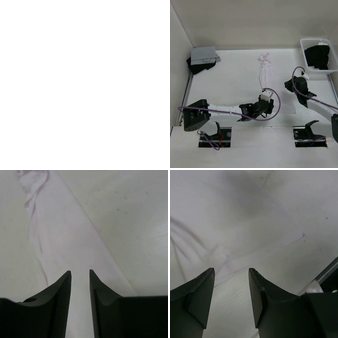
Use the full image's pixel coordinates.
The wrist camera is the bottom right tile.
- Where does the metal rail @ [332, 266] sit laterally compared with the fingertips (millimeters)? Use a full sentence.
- The lateral move that lines the hand up with the metal rail @ [332, 266] is 217 millimeters right.
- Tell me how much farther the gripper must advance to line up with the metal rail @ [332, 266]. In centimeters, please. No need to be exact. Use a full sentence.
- The axial distance from the jaws to the metal rail @ [332, 266] is 9 centimeters.
